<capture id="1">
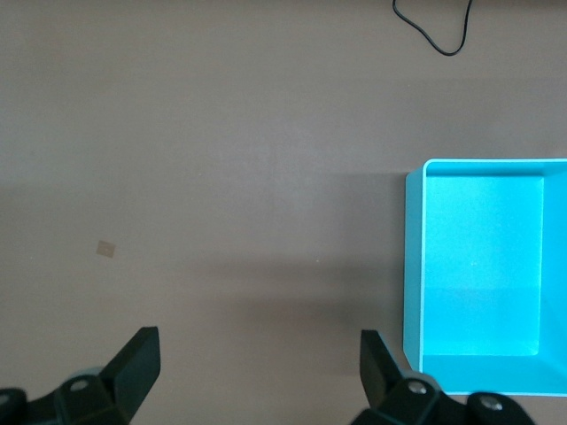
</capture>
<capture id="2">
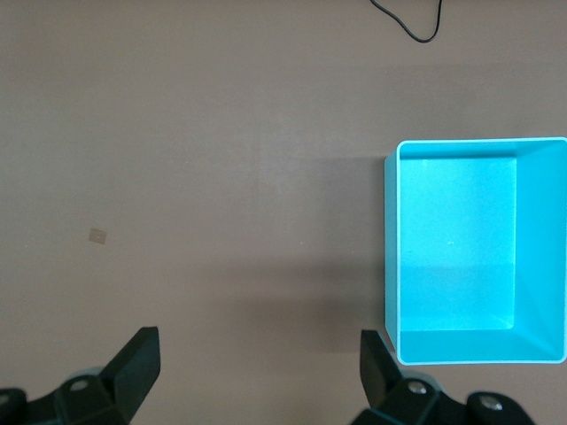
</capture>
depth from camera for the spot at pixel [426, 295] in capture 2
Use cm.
I'd say 58.5cm.
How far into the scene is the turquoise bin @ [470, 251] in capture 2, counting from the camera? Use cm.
Somewhere near 58.0cm.
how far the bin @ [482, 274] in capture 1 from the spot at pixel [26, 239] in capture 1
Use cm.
approx 76.4cm
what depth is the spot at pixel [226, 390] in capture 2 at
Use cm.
Somewhere near 59.9cm.
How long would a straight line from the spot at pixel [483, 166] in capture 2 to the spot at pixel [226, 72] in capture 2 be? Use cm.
About 46.2cm, straight-line.
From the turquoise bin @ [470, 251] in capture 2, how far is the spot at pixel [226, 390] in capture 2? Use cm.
About 48.6cm.
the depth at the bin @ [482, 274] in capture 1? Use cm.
55.5cm, roughly.
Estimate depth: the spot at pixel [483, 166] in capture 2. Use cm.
57.2cm, roughly.
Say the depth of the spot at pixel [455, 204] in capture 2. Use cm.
Close to 57.7cm.
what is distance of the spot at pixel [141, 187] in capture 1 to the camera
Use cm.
Looks like 56.7cm.
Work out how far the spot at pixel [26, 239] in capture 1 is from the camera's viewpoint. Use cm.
It's 57.5cm away.
